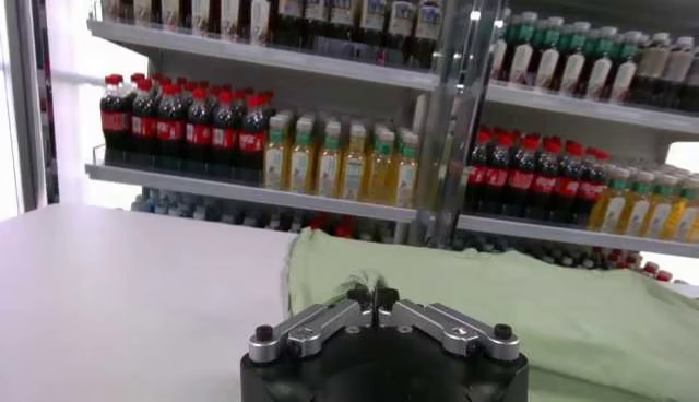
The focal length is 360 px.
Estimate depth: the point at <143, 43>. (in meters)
0.898 m, roughly.
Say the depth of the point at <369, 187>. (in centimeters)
Around 101.9 cm.
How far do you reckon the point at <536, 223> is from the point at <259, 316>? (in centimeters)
~94.7 cm
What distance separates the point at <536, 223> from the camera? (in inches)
Around 41.0 in.
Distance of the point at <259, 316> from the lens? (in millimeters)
Close to 328 mm.
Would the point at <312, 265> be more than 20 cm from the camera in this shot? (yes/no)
Yes.
